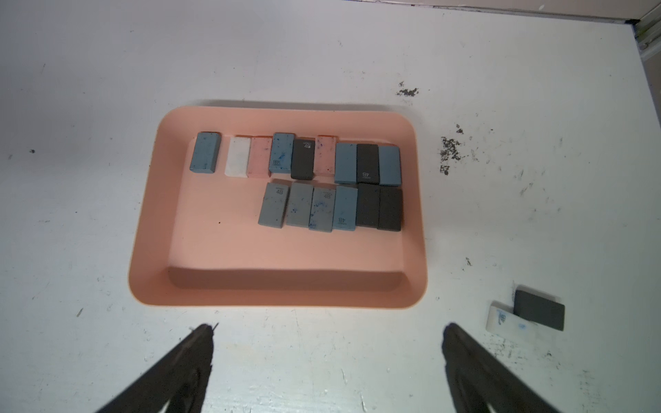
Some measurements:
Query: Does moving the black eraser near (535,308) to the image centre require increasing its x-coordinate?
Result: No.
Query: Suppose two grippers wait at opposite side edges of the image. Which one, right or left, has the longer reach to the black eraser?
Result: Left.
